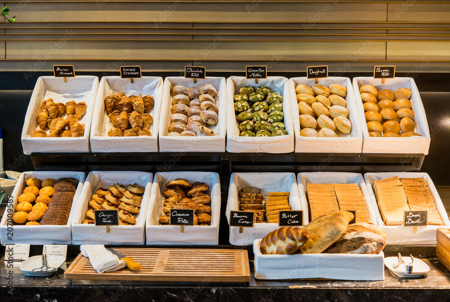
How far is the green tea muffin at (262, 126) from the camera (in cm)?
314.3
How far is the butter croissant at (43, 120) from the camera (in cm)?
315.0
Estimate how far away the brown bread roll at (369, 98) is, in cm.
329.5
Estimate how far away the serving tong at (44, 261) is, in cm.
256.4
